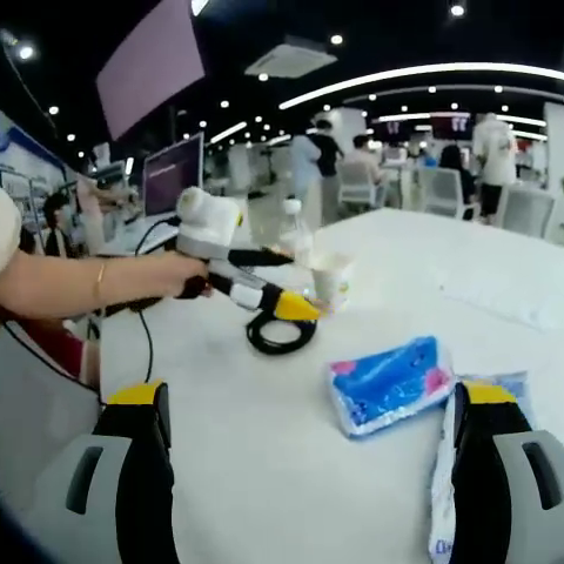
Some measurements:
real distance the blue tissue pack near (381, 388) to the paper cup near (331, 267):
22.2 centimeters
